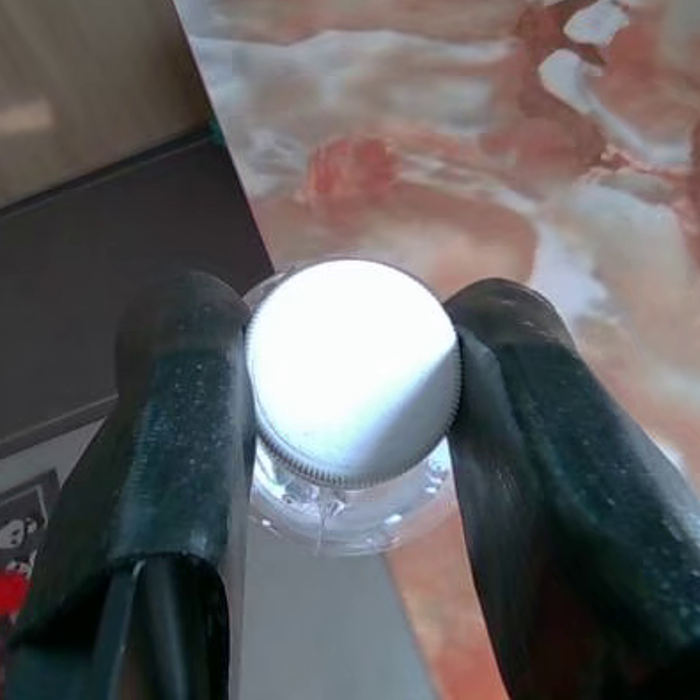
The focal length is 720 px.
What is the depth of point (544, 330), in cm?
8.4
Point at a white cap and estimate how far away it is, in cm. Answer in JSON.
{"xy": [350, 341], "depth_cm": 8.8}
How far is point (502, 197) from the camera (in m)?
0.27
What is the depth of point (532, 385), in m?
0.07
